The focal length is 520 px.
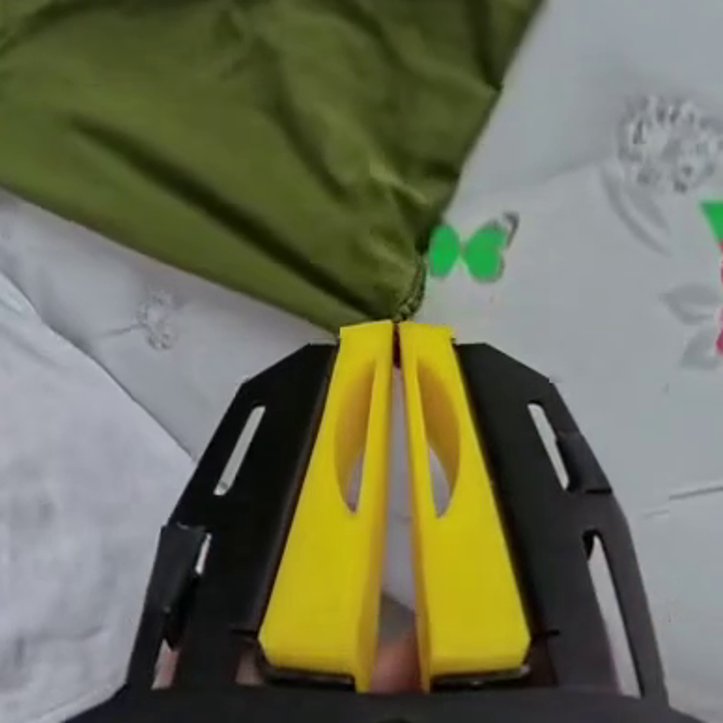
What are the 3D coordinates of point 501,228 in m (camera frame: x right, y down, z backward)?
(0.047, -0.045, -0.170)

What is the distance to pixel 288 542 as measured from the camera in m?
0.073

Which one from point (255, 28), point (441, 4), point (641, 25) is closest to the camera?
point (641, 25)

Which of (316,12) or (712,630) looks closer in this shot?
(712,630)

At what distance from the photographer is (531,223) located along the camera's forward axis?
6.52 inches

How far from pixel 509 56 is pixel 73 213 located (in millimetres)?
251

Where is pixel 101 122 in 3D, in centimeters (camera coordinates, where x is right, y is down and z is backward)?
(-14.6, -13.2, -25.5)

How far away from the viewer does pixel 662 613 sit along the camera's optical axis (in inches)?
6.29

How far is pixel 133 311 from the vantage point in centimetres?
26.4

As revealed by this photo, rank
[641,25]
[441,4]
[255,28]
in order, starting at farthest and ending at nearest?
1. [255,28]
2. [441,4]
3. [641,25]

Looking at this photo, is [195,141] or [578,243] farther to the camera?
[195,141]

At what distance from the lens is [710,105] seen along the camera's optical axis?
0.432ft

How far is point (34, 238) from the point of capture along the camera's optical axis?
1.009 ft

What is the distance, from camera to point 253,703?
0.049 metres

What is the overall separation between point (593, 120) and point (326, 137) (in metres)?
0.099

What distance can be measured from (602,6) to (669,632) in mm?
221

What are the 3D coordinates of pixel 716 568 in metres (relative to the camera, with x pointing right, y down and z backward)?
(0.122, 0.072, -0.149)

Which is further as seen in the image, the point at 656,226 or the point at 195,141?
the point at 195,141

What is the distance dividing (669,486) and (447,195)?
0.413 ft

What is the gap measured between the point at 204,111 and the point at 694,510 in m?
0.256

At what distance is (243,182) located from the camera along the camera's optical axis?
0.211 metres

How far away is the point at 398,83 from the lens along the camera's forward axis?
177 millimetres

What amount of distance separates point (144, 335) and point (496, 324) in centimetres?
18.1
